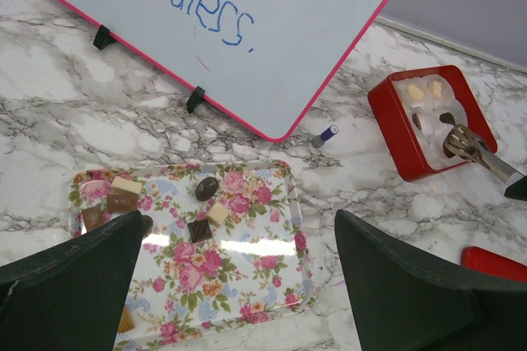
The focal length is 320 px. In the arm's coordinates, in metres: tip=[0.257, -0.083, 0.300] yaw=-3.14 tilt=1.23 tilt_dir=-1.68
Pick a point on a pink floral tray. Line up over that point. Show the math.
Pink floral tray: pixel (225, 283)
Spot straight below the gripper: (177, 263)
Error right in the picture ≈ 0.063 m
Error up in the picture ≈ -0.025 m
Picture right, in the arm's axes = (cos(yaw), sin(yaw)) = (cos(-3.14), sin(-3.14)) = (-1.000, -0.002)
Picture up, in the arm's axes = (-sin(yaw), cos(yaw)) = (0.002, -1.000)
Move = error right · picture right + error up · picture up = 0.063 · (-1.000, -0.002) + (-0.025) · (0.002, -1.000) = (-0.063, 0.025) m
Target = tip + move = (0.257, -0.083) + (-0.063, 0.025) = (0.194, -0.058) m
Length of the move = √((-0.063)² + 0.025²) = 0.068 m
Lined up to begin with (within 0.02 m)? 0.068 ≥ 0.02, so no
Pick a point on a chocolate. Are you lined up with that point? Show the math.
Chocolate: pixel (207, 187)
Spot straight below the gripper: (177, 263)
Error right in the picture ≈ 0.030 m
Error up in the picture ≈ 0.095 m
Picture right, in the arm's axes = (cos(yaw), sin(yaw)) = (cos(-3.14), sin(-3.14)) = (-1.000, -0.002)
Picture up, in the arm's axes = (-sin(yaw), cos(yaw)) = (0.002, -1.000)
Move = error right · picture right + error up · picture up = 0.030 · (-1.000, -0.002) + 0.095 · (0.002, -1.000) = (-0.030, -0.095) m
Target = tip + move = (0.257, -0.083) + (-0.030, -0.095) = (0.227, -0.178) m
Length of the move = √((-0.030)² + (-0.095)²) = 0.100 m
Lined up (within 0.02 m)? 0.100 ≥ 0.02, so no
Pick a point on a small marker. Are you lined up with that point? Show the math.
Small marker: pixel (328, 134)
Spot straight below the gripper: (177, 263)
Error right in the picture ≈ 0.204 m
Error up in the picture ≈ 0.187 m
Picture right, in the arm's axes = (cos(yaw), sin(yaw)) = (cos(-3.14), sin(-3.14)) = (-1.000, -0.002)
Picture up, in the arm's axes = (-sin(yaw), cos(yaw)) = (0.002, -1.000)
Move = error right · picture right + error up · picture up = 0.204 · (-1.000, -0.002) + 0.187 · (0.002, -1.000) = (-0.204, -0.187) m
Target = tip + move = (0.257, -0.083) + (-0.204, -0.187) = (0.053, -0.270) m
Length of the move = √((-0.204)² + (-0.187)²) = 0.277 m
Lined up (within 0.02 m)? 0.277 ≥ 0.02, so no
